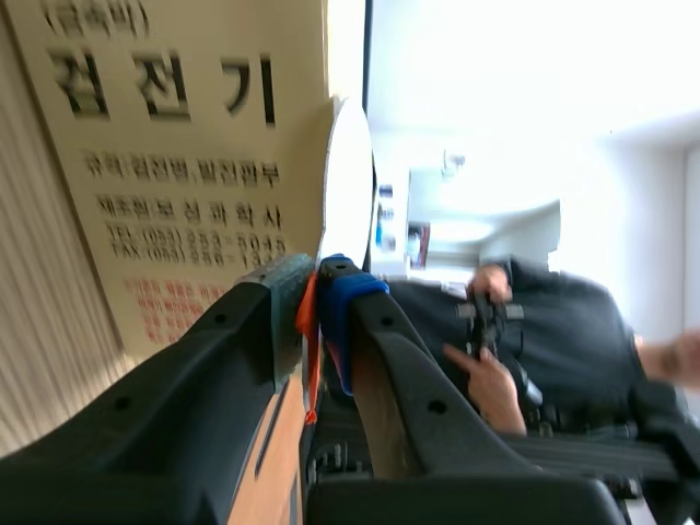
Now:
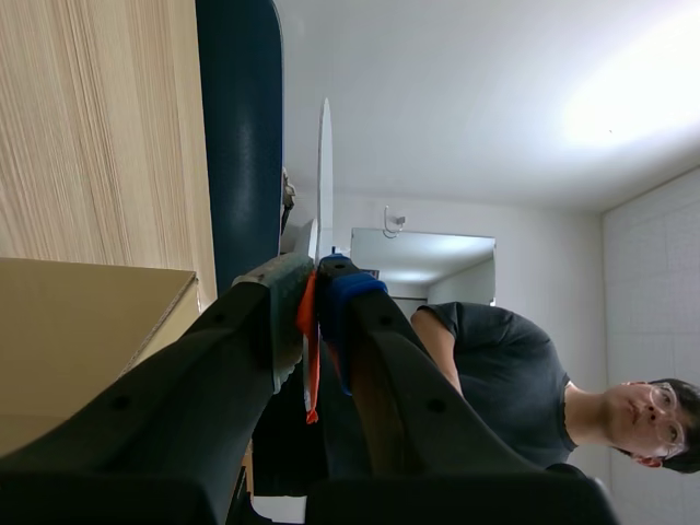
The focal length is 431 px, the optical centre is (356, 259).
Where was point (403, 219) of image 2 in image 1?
[462, 159]
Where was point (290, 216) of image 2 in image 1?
hidden
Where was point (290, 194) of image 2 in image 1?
hidden
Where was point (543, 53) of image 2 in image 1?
out of view
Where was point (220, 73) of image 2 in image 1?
out of view
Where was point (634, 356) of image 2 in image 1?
out of view
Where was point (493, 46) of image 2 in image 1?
out of view
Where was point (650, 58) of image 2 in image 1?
out of view
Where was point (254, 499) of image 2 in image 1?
hidden
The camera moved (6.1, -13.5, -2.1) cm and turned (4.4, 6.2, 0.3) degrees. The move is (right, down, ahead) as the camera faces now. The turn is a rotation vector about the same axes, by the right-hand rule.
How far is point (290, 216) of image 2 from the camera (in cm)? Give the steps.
Match in image 1: hidden, so can't triangulate
Estimated depth ~ 255.3 cm
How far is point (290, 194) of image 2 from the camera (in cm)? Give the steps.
Match in image 1: hidden, so can't triangulate
Estimated depth ~ 231.1 cm
